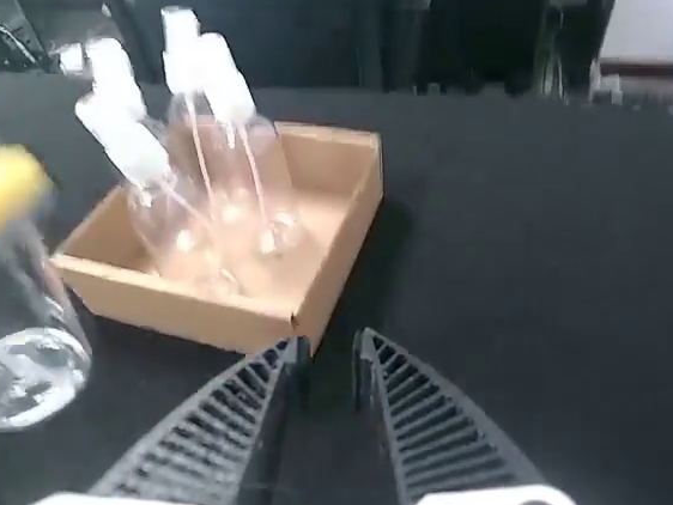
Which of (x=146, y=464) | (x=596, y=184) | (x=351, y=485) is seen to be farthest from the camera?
(x=596, y=184)

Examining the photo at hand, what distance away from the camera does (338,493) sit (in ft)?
0.82

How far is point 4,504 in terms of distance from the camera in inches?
10.57

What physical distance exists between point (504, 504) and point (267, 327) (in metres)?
0.21

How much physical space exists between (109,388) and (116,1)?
0.58m

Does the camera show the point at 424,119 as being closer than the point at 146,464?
No

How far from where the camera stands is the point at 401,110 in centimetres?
41.6

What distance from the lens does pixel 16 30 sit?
5.894 ft

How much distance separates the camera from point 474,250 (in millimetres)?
325

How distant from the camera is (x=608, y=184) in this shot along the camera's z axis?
0.34 m

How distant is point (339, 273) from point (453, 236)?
7.7 centimetres

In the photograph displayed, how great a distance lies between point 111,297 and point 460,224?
211 millimetres

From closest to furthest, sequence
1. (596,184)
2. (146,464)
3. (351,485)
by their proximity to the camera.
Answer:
(146,464), (351,485), (596,184)

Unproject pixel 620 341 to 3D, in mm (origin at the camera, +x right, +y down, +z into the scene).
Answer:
(145, 45, 276)

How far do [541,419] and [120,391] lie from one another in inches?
8.61

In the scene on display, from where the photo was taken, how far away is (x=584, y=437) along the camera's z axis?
24.9 centimetres

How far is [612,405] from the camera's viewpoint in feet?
0.84

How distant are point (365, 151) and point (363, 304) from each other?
10.4 centimetres

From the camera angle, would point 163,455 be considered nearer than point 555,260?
Yes

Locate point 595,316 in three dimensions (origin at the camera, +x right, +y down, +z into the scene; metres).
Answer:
(0.137, 0.034, 0.286)

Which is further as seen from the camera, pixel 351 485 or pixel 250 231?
pixel 250 231

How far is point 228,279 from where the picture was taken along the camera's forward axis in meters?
0.34

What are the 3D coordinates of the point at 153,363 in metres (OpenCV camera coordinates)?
(-0.102, 0.062, 0.307)
